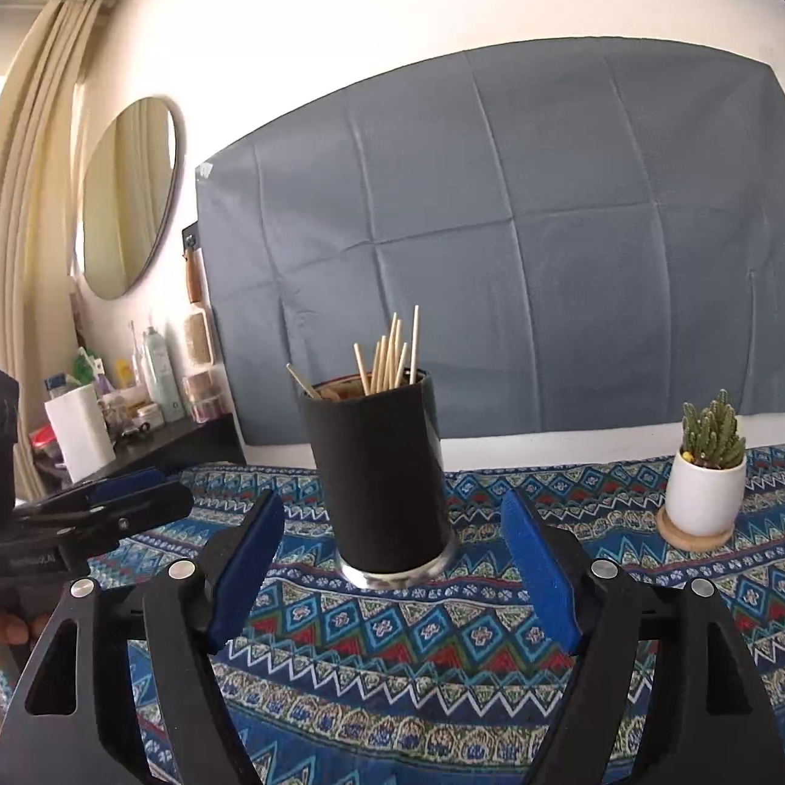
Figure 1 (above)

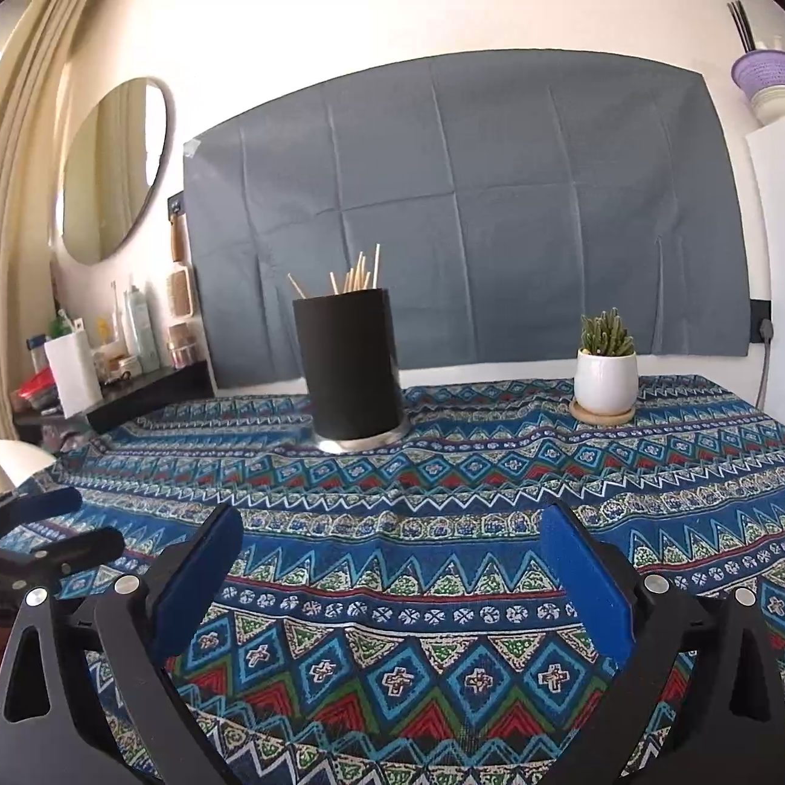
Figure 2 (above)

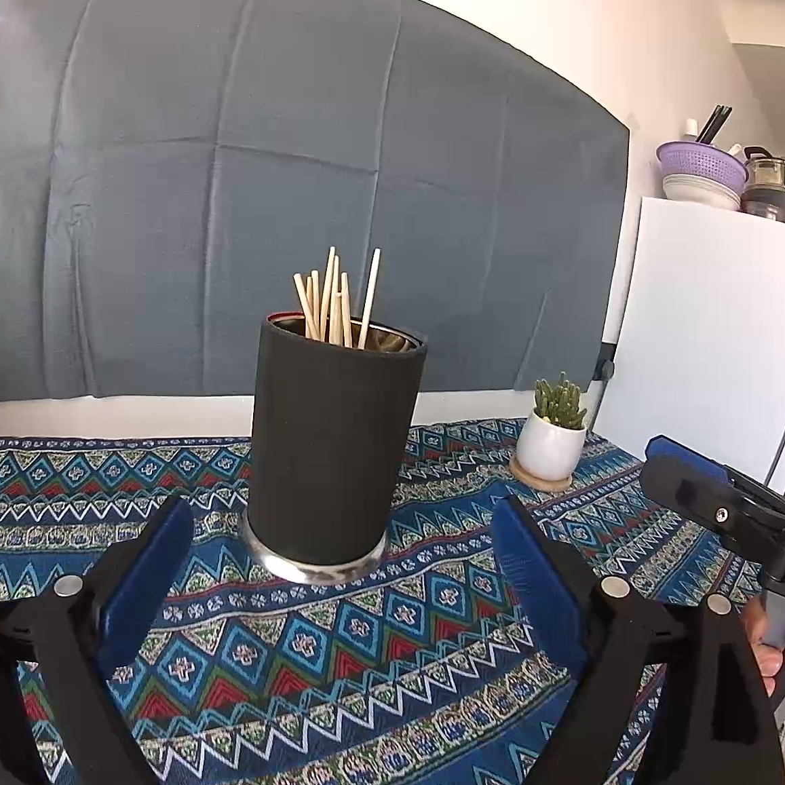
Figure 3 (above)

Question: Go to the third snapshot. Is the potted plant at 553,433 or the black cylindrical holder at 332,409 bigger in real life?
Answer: black cylindrical holder

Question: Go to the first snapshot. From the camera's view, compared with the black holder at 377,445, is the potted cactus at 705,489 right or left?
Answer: right

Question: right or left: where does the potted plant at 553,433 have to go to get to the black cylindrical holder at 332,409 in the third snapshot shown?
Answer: left

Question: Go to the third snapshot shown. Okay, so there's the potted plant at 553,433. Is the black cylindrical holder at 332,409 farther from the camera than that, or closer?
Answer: closer

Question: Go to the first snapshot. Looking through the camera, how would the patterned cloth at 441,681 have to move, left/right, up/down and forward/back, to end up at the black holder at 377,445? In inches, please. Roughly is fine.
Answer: 2 left, 6 up, 3 forward

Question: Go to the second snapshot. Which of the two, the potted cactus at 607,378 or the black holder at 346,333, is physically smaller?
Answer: potted cactus

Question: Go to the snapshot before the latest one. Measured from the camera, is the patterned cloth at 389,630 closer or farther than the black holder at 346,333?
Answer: closer

